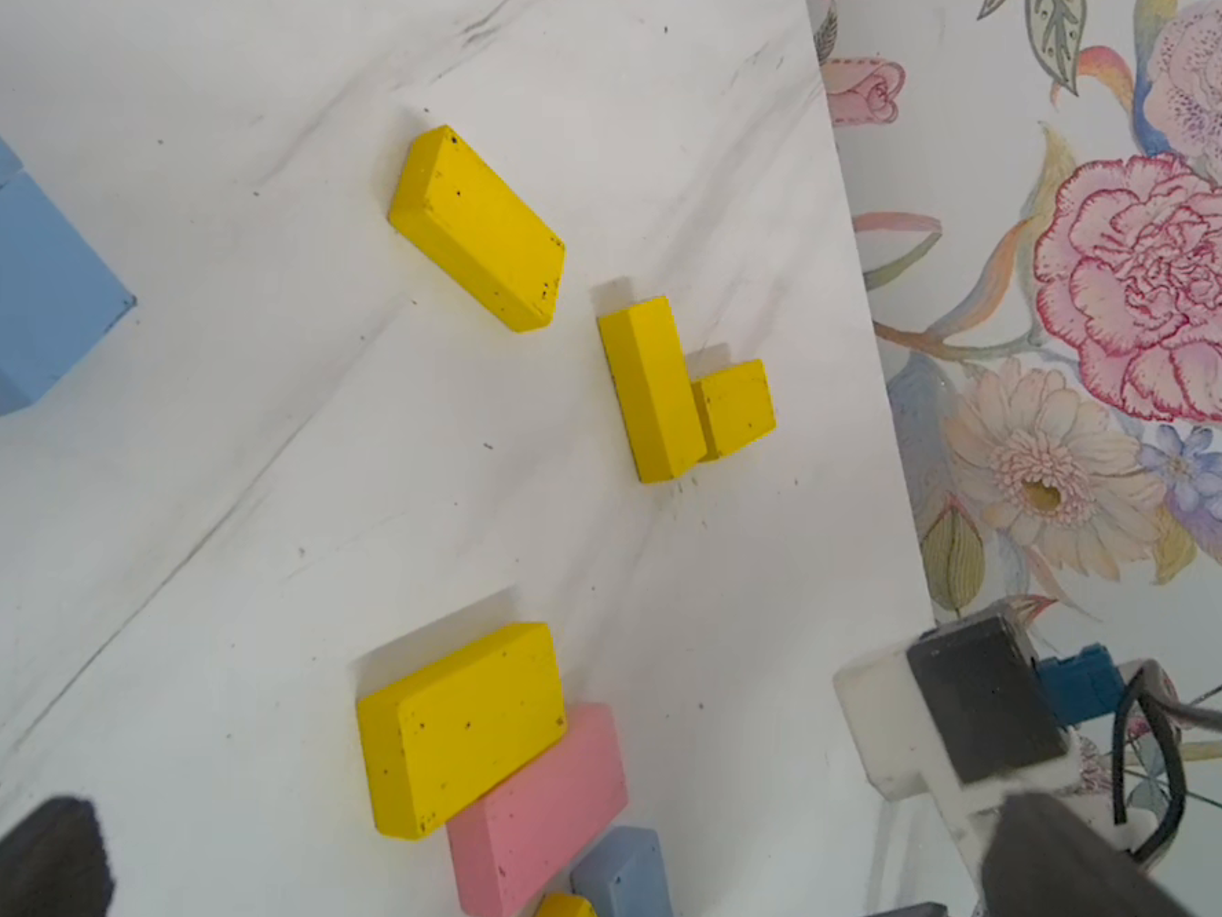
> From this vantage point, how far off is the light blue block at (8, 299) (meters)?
~0.164m
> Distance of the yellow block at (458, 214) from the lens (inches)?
~10.5in
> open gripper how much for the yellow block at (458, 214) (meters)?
~0.032m
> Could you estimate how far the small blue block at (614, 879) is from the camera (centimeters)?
~26.2cm
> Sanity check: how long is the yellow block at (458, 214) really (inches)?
~2.5in
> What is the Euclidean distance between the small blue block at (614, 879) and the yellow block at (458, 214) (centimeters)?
~18.2cm
